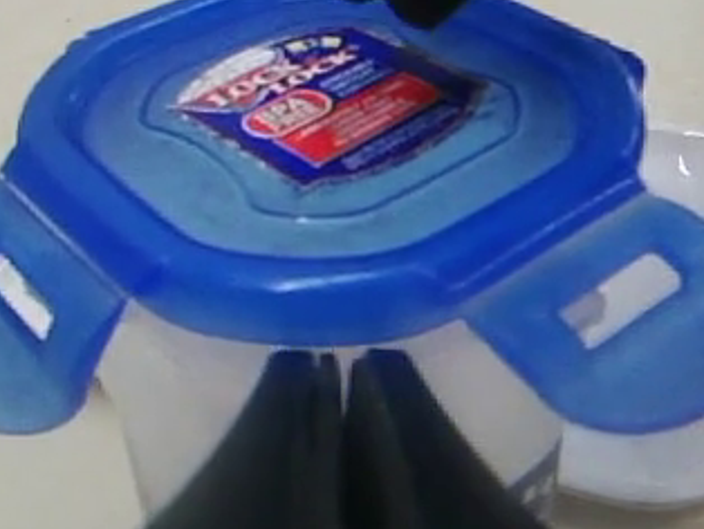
Query: Can you tell how far the lid near (169, 182) is from the camera? Roughly is fine.
Result: 15 centimeters.
Query: Estimate the distance between the camera and point (79, 516). Roughly is fine.
Result: 31 centimeters.
Query: Is point (229, 175) or point (225, 39) the nearer one?
Result: Point (229, 175).
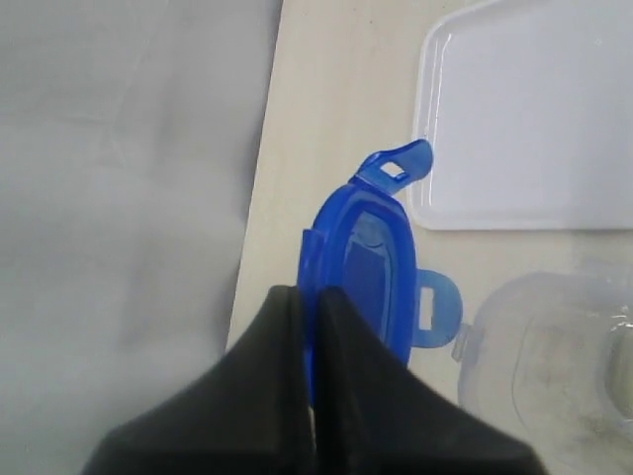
Query: Can you tell how far point (269, 51) is from the camera? Roughly is fine.
Result: 62 centimeters.
Query: Estimate the distance between the camera and point (502, 184). Roughly is fine.
Result: 36 centimeters.
Query: Is point (456, 376) or point (349, 28) the nearer one?
Result: Point (456, 376).
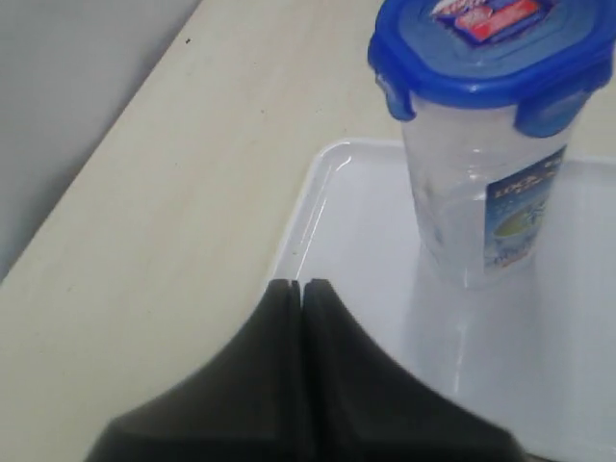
Query: Can you tell how far point (395, 307) is from the camera? Roughly is fine.
Result: 30 centimeters.
Query: Estimate the distance between the camera and the container near (481, 213). Roughly is fine.
Result: 23 centimeters.
Query: Is point (16, 69) or point (55, 375) the nearer one?
Result: Point (55, 375).
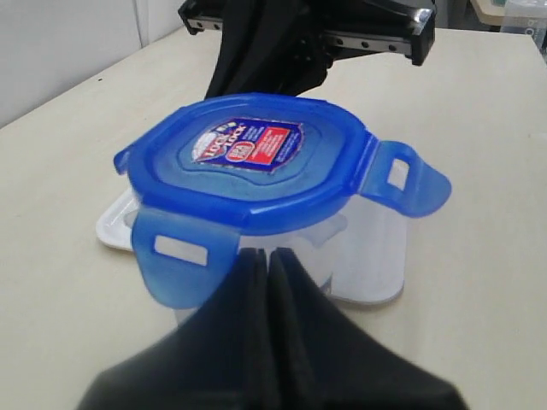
Query: Can you tell how far the lid near (249, 158) is from the camera? Roughly is fine.
Result: 15 centimeters.
Query: Estimate the distance between the camera and the white tray near (115, 225). Roughly is fine.
Result: 38 centimeters.
Query: Is point (191, 91) or point (126, 325) the nearer one?
Result: Point (126, 325).
